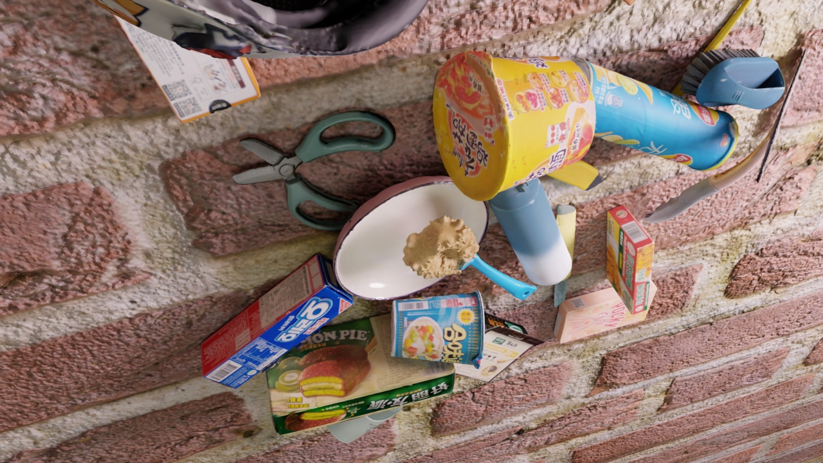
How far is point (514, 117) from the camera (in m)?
0.511
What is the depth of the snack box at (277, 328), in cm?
72.3
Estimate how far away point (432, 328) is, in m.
0.690
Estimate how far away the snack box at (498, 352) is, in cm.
89.8
